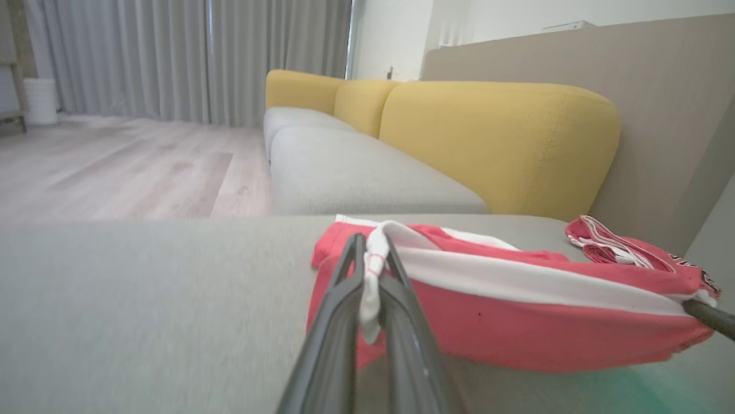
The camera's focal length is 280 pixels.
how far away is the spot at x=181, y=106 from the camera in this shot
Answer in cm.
306.6 centimetres
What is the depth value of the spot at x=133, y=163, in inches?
64.5 inches
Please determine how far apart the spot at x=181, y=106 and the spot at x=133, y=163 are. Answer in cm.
182.8 centimetres
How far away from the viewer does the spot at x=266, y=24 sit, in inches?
118.5 inches
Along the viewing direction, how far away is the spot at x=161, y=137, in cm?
231.3 centimetres
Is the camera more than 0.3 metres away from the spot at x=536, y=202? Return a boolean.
true
